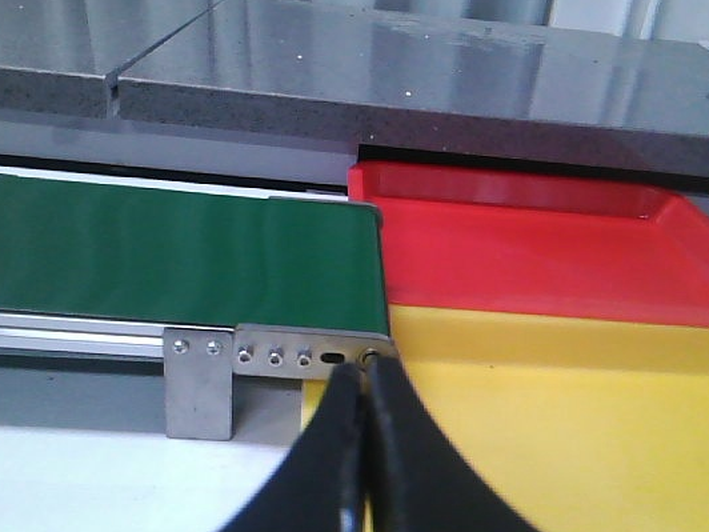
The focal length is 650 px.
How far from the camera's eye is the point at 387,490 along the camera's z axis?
8.3 centimetres

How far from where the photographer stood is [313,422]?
0.093 meters

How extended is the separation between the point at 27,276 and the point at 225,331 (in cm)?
11.1

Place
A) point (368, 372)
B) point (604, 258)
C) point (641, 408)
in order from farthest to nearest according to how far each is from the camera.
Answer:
point (604, 258) → point (641, 408) → point (368, 372)

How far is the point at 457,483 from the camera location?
78 mm

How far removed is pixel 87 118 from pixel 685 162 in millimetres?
555

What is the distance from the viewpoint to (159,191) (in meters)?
0.445

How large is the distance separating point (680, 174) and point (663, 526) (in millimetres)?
395

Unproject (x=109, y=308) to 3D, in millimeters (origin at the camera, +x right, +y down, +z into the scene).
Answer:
(-120, 21, 326)

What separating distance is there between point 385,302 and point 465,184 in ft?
1.005

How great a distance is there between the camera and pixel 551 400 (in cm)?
40.1

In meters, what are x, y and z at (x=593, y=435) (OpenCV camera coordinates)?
(0.135, 0.095, 0.378)

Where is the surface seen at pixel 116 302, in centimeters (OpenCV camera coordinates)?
(-11.8, 1.8, 33.1)

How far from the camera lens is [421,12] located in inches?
46.63

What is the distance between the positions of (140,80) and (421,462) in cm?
56.6

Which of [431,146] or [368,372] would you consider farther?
[431,146]

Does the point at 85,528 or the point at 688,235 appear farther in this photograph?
the point at 688,235

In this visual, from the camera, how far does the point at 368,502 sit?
0.101 metres

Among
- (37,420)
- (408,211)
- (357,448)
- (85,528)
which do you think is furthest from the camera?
(408,211)

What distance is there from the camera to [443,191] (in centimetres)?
63.6

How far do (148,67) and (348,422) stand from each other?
23.45 inches

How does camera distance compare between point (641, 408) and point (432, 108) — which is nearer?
point (641, 408)

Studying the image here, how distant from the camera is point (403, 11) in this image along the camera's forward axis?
1188 mm
